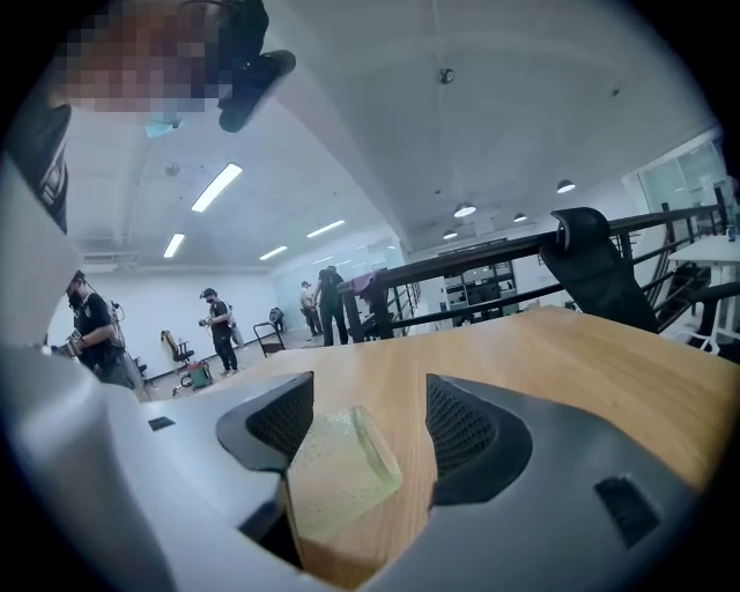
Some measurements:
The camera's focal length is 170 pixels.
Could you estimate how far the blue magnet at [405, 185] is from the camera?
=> No blue magnet in view, so I can't say.
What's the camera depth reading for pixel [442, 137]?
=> 2.40 metres
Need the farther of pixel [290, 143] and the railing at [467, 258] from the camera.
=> Pixel [290, 143]
